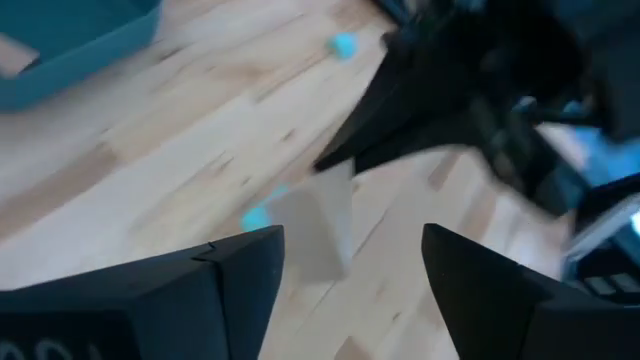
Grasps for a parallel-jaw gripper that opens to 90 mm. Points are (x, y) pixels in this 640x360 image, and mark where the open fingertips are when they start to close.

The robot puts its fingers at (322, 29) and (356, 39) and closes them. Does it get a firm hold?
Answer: No

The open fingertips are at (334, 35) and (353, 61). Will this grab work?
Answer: Yes

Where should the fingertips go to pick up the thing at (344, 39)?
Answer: [[322, 34], [362, 59]]

